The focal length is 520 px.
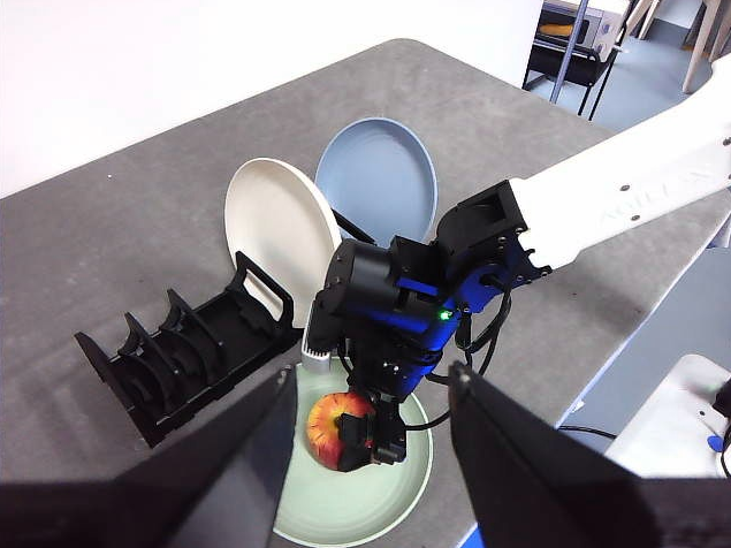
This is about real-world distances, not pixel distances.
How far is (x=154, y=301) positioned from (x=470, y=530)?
1.493ft

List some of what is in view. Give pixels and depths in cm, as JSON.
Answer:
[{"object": "white plate", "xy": [280, 228], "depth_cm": 62.1}]

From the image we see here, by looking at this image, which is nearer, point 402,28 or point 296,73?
point 296,73

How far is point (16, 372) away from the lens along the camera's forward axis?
1.948 ft

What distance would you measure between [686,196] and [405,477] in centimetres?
34.8

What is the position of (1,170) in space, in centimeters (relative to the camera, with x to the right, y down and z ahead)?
(-52.4, -14.9, 76.4)

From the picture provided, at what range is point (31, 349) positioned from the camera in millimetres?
614

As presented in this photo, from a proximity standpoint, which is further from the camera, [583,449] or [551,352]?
[551,352]

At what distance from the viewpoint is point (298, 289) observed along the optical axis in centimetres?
62.0

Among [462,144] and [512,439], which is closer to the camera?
[512,439]

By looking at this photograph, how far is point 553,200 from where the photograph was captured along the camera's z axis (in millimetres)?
352

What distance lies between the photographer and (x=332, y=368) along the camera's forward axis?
590 millimetres

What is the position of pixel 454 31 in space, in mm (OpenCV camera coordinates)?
(224, -612, 1323)

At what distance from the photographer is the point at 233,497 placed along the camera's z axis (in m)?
0.088

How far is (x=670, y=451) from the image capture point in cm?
55.0

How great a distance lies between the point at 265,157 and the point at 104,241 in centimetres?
28.2

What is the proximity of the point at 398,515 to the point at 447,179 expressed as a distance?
1.768ft

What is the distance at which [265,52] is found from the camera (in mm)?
963
